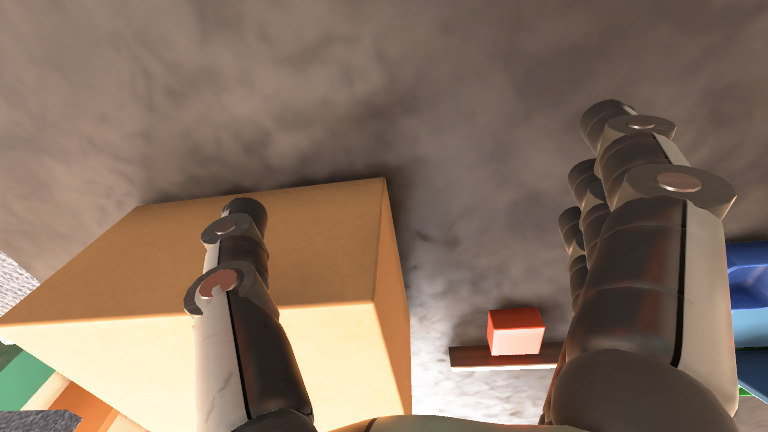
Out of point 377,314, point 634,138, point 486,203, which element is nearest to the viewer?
point 634,138

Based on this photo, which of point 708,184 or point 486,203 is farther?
point 486,203

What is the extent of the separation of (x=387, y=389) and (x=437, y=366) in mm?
240

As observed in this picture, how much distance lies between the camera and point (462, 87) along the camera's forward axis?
19.7cm

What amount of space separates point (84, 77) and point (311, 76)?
154 millimetres

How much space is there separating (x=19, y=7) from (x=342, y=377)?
29.4 centimetres

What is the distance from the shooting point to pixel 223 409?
0.200 ft

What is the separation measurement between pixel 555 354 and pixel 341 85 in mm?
361

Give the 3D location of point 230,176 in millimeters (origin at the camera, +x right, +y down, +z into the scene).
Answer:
(-123, -32, 245)

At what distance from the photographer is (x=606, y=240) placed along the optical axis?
6.0 centimetres

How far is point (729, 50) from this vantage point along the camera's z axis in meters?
0.18

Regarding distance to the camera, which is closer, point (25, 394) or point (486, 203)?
point (486, 203)

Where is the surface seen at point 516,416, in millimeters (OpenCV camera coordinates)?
(209, 317, 484)

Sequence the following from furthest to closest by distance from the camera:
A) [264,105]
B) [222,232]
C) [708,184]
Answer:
[264,105]
[222,232]
[708,184]

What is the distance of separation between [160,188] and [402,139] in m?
0.20

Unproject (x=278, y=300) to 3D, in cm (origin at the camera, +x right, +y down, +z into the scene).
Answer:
(-5.2, 4.2, 15.2)

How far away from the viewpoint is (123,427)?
250.7 cm

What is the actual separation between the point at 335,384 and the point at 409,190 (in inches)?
5.76

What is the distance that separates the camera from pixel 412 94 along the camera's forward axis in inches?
7.93

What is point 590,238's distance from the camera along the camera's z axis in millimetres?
93

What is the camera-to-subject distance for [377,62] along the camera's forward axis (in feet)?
0.63

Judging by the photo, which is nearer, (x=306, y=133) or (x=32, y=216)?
(x=306, y=133)

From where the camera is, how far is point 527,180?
0.23 m
